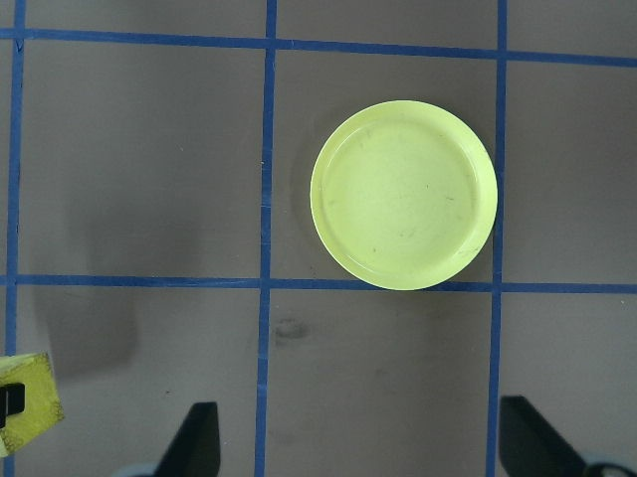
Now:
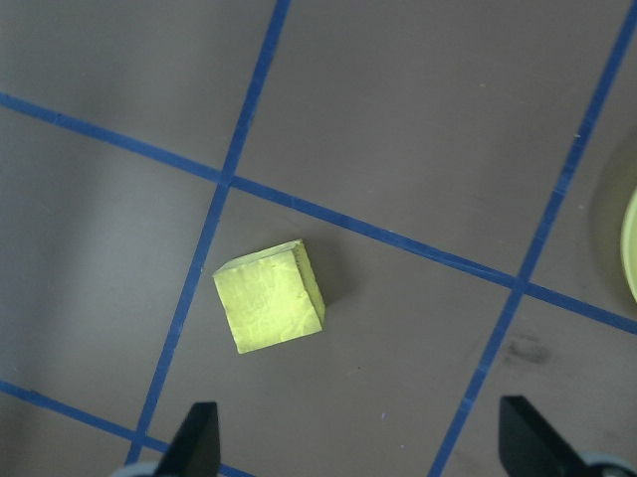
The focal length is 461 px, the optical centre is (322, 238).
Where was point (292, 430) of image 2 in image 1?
[133, 464]
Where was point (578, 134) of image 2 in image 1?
[263, 161]
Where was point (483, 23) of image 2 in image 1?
[165, 108]
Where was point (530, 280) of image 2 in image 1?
[271, 276]
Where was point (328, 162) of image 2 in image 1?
[87, 240]
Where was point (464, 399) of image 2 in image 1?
[258, 386]
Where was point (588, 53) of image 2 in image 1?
[246, 105]
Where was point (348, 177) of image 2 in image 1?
[106, 246]
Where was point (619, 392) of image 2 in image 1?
[371, 337]
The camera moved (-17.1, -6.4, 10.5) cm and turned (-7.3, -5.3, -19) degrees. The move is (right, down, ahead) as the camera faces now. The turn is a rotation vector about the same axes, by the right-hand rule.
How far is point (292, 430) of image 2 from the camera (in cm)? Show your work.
Same point in image 1: (133, 464)
Lens distortion: small
With the camera's turn undone = (133, 464) rotated by (7.3, 5.3, 19) degrees = (139, 329)
Shift in x = 139 - 292 = -153 px
Pixels from centre = 139 - 322 = -183 px
Depth = (focal length * move right - pixels from centre * move ahead) / shift = (461 * (-17.1) - (-183) * 10.5) / (-153) = (-7883.1 - (-1921.5)) / (-153) = -5961.6 / (-153) = 39.0 cm
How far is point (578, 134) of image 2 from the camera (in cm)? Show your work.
Same point in image 1: (263, 161)
Lens distortion: small
With the camera's turn undone = (263, 161) rotated by (7.3, 5.3, 19) degrees = (343, 92)
Shift in x = 343 - 578 = -235 px
Pixels from centre = 343 - 322 = 21 px
Depth = (focal length * move right - pixels from centre * move ahead) / shift = (461 * (-17.1) - 21 * 10.5) / (-235) = (-7883.1 - 220.5) / (-235) = -8103.6 / (-235) = 34.5 cm
